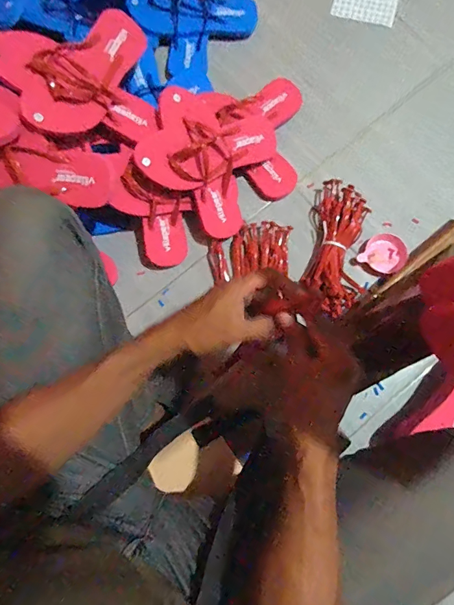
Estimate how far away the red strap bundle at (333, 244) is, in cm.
68.5
